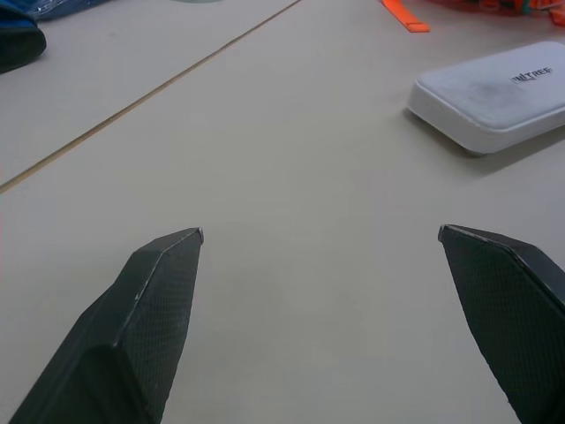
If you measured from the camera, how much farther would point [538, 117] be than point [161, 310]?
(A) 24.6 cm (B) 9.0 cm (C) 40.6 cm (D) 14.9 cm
(D) 14.9 cm
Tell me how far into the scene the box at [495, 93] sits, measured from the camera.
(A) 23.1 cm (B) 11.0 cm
(A) 23.1 cm
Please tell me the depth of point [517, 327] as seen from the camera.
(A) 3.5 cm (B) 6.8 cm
(B) 6.8 cm
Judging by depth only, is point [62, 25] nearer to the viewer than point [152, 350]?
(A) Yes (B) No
(B) No
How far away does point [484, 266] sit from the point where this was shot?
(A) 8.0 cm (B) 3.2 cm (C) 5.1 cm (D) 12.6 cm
(A) 8.0 cm
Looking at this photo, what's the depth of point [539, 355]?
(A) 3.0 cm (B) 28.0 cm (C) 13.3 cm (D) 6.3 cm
(D) 6.3 cm
